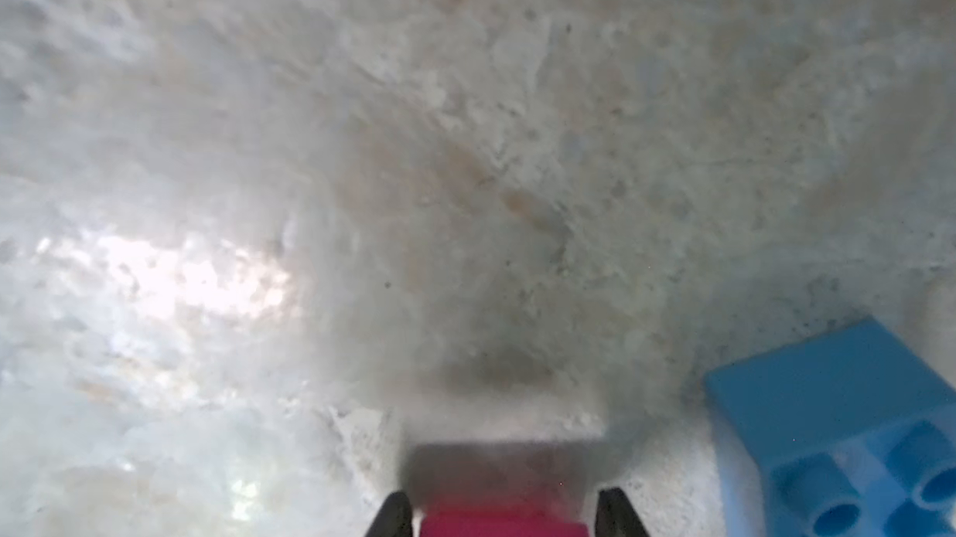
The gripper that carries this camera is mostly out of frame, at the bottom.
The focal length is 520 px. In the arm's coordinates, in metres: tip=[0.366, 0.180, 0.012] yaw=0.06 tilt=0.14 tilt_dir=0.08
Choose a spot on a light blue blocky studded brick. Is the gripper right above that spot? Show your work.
Light blue blocky studded brick: at (841, 487)
Where the gripper would land: (501, 516)
Offset right in the image ≈ 0.046 m
Offset up in the image ≈ 0.022 m
Image right, in the arm's axes = (cos(yaw), sin(yaw)) = (cos(0.06), sin(0.06)) = (0.998, 0.060)
Image up, in the arm's axes = (-sin(yaw), cos(yaw)) = (-0.060, 0.998)
Move = offset right * image right + offset up * image up = 0.046 * (0.998, 0.060) + 0.022 * (-0.060, 0.998) = (0.045, 0.025) m
New position = tip + move = (0.366, 0.180) + (0.045, 0.025) = (0.411, 0.205) m
Length of the move = sqrt(0.045^2 + 0.025^2) = 0.051 m
Lined up (within 0.02 m)? 0.051 >= 0.02, so no
